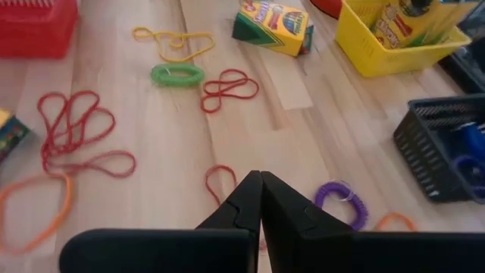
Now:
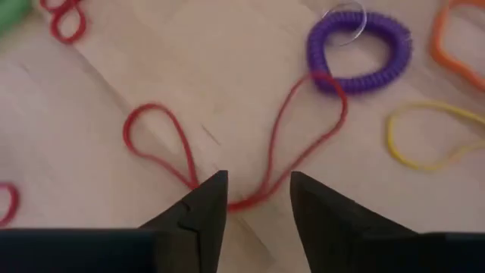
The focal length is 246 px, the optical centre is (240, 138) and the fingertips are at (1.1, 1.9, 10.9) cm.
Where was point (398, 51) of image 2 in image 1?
[359, 220]
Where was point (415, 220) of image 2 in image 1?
out of view
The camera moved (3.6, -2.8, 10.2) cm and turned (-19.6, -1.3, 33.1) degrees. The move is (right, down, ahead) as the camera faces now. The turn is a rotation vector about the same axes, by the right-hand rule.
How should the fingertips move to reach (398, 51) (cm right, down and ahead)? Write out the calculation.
Match in image 1: (359, 220)
Lens distortion: small, but there's too little parallax to triangulate reliably
Depth: about 12.4 cm
Right of the camera = (x - centre x) * depth / focal length = (398 - 240) * 12.4 / 246 = 8.0 cm
Down from the camera = (y - centre y) * depth / focal length = (51 - 138) * 12.4 / 246 = -4.4 cm
Offset = (right, down, depth) - fingertips = (8.0, -4.4, 12.4) - (1.1, 1.9, 10.9) = (6.9, -6.3, 1.5) cm
Is that point where the fingertips would close? no
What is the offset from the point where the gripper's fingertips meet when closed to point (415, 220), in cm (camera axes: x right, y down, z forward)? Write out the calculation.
Match in image 1: out of view, so can't triangulate
Depth: about 11.3 cm
Right of the camera = (x - centre x) * depth / focal length = (415 - 240) * 11.3 / 246 = 8.0 cm
Down from the camera = (y - centre y) * depth / focal length = (220 - 138) * 11.3 / 246 = 3.8 cm
Offset = (right, down, depth) - fingertips = (8.0, 3.8, 11.3) - (1.1, 1.9, 10.9) = (6.9, 1.9, 0.4) cm
Is that point where the fingertips would close? no
